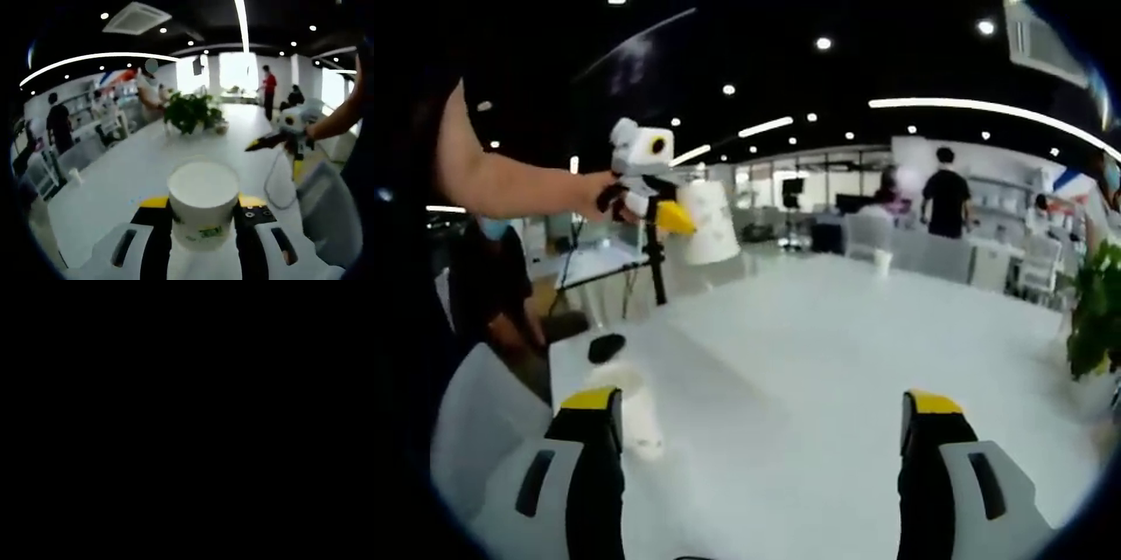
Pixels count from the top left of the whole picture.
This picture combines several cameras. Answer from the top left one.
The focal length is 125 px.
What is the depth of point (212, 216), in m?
0.077
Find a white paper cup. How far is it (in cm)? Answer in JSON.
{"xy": [203, 205], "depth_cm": 7.5}
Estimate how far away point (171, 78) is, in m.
5.250
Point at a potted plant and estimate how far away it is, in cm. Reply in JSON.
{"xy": [189, 114], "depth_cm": 68.6}
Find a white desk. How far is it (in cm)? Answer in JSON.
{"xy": [134, 169], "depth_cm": 57.0}
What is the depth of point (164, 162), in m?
0.617
